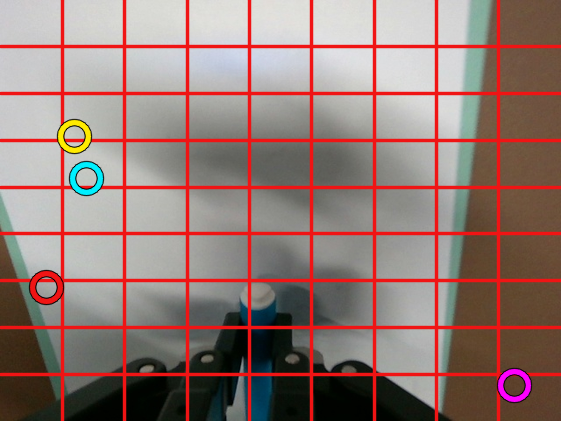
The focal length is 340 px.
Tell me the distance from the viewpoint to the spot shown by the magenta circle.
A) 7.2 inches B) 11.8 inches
A)
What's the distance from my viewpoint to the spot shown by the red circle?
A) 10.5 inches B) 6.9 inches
B)
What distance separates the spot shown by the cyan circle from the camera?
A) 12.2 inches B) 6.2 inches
B)
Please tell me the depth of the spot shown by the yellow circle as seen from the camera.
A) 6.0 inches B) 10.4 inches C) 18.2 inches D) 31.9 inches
A)
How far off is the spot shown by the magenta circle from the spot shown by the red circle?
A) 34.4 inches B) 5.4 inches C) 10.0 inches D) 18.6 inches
C)
